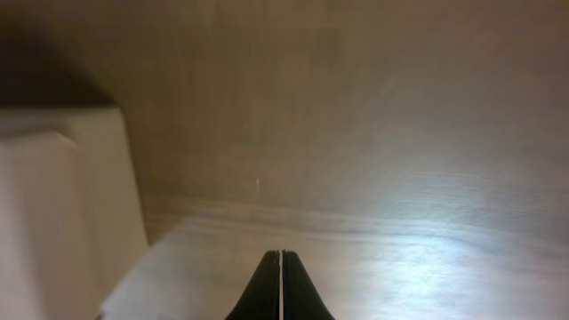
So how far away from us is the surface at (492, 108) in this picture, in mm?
202 millimeters

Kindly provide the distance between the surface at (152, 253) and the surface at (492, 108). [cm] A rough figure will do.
31 centimeters

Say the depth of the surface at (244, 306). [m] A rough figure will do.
0.06 meters

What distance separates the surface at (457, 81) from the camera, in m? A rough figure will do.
0.20 meters

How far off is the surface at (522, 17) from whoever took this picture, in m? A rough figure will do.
0.18 meters

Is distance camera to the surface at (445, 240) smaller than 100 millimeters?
No

